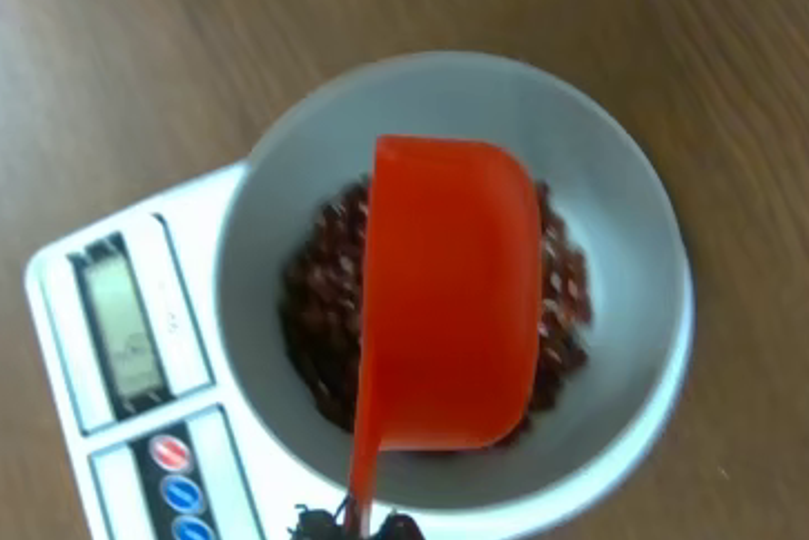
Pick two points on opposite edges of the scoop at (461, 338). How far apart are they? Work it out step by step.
Actual span ≈ 2.6 cm
Edges: (361, 331), (537, 344)
Span in the image = √((537 − 361)² + (344 − 331)²) = 176 px
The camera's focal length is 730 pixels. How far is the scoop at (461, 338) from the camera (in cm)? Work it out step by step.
Distance = focal length × actual span ÷ span in the image = 730 × 2.6 ÷ 176 = 10.8 cm
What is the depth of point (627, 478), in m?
0.251
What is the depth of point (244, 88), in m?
0.294
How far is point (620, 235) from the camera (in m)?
0.206
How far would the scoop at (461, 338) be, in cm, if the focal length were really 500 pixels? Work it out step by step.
Distance = focal length × actual span ÷ span in the image = 500 × 2.6 ÷ 176 = 7.4 cm
